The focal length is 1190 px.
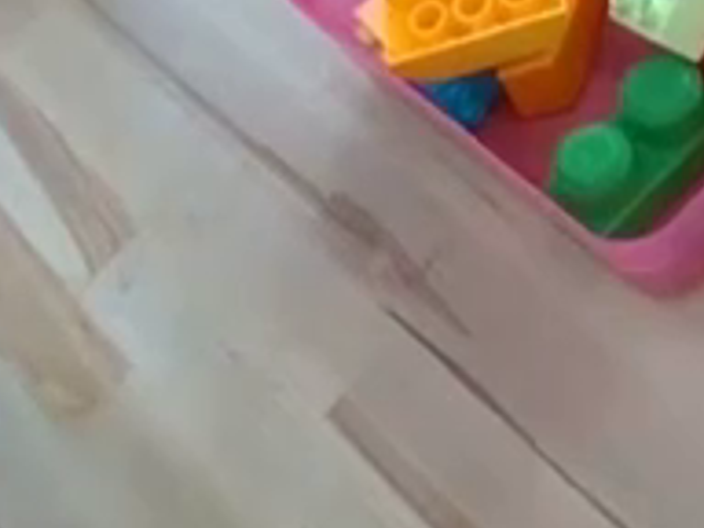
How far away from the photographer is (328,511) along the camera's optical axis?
1.400ft

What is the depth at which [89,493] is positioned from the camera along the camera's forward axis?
1.550 ft

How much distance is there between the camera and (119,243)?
51.7 cm

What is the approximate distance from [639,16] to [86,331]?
0.260m

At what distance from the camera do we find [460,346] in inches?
16.95

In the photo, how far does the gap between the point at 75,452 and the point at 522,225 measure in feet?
0.663

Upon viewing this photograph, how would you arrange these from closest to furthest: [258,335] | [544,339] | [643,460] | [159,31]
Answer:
[643,460] → [544,339] → [258,335] → [159,31]

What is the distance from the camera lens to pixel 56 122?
0.563 m

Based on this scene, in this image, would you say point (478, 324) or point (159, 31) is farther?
point (159, 31)

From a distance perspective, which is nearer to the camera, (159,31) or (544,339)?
(544,339)

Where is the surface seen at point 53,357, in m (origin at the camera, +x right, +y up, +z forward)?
(-0.129, -0.040, 0.507)

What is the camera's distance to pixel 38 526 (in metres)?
0.476

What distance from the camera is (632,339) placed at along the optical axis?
40.5 cm

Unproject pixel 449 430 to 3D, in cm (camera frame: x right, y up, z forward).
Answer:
(3.3, -5.9, 42.0)

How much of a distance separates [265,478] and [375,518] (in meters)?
0.048

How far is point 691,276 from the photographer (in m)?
0.397

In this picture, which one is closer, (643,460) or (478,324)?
(643,460)

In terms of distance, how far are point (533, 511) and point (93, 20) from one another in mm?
328

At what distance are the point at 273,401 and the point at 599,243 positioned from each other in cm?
14.4

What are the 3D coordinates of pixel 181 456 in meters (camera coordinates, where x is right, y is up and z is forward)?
(-0.067, -0.075, 0.461)

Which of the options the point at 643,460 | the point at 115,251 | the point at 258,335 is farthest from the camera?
the point at 115,251

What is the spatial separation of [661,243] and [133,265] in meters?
0.233

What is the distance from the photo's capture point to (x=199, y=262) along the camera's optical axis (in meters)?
0.494
